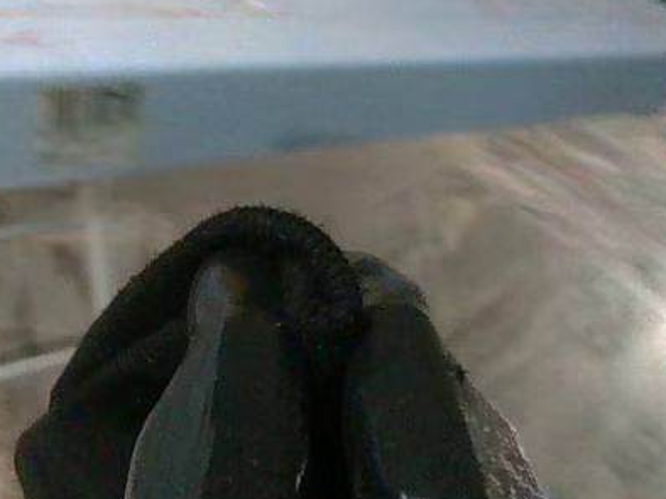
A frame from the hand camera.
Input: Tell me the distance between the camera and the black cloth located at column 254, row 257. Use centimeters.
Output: 8.9 cm.
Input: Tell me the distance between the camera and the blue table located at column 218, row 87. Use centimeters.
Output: 23.9 cm.
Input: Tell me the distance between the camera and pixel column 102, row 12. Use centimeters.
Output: 23.9 cm.
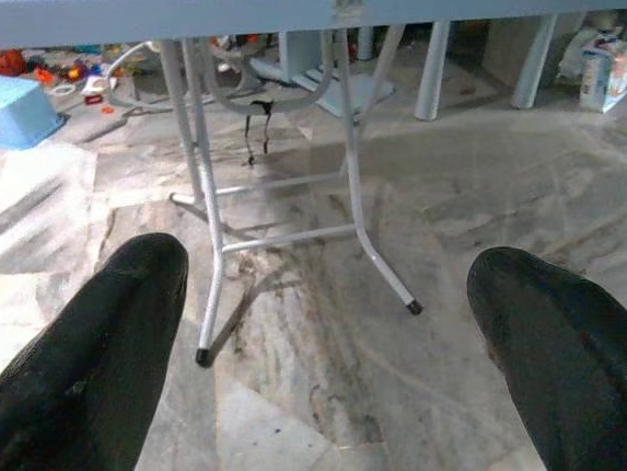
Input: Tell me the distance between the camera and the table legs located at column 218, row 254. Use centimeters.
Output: 96.6 cm.
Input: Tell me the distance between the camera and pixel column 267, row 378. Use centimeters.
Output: 90.2 cm.
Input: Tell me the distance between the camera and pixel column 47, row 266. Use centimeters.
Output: 111.8 cm.
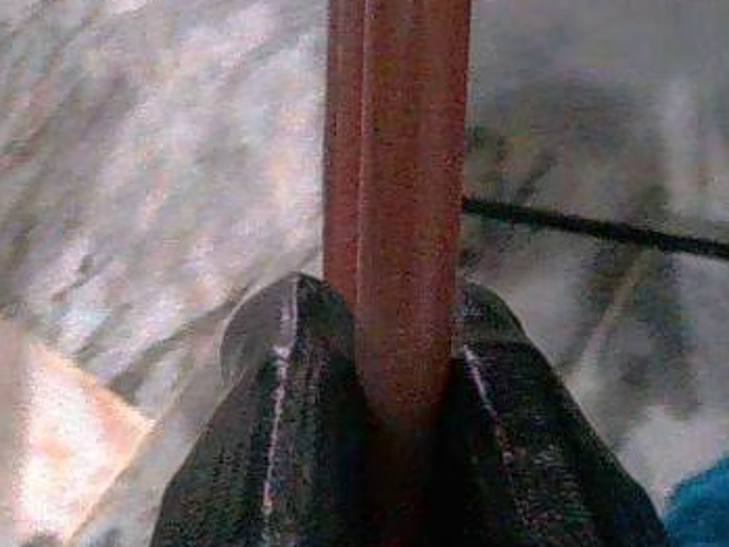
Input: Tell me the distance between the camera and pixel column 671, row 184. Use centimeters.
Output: 88.8 cm.
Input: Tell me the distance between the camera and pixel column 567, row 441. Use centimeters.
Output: 6.7 cm.
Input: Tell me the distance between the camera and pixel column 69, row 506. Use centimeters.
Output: 73.8 cm.
